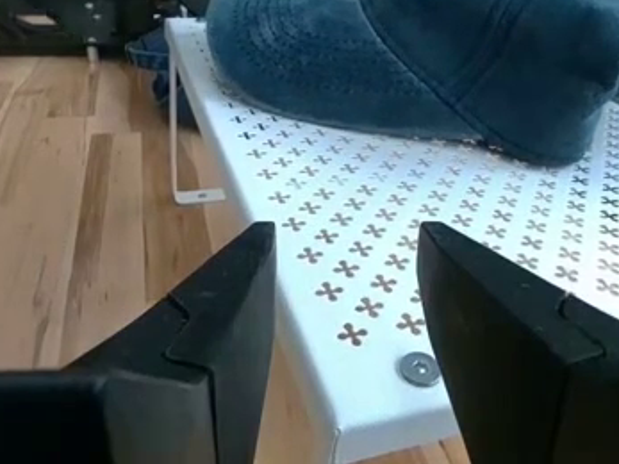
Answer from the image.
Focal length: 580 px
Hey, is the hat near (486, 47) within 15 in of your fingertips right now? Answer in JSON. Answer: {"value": true}
